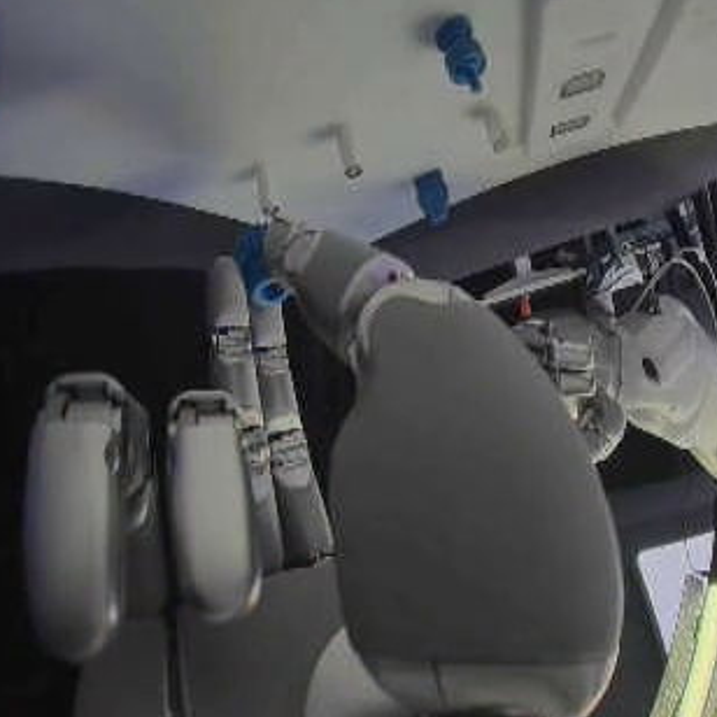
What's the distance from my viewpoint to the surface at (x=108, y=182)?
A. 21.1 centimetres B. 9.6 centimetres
B
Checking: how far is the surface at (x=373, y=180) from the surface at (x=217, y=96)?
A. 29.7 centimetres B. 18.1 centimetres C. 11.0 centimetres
C
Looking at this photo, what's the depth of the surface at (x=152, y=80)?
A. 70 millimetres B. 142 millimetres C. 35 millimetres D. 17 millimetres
A
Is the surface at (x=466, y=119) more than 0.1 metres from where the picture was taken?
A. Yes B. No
A
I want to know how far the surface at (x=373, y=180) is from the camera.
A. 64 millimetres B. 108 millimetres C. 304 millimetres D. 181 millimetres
D
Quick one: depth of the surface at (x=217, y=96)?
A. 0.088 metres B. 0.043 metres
A
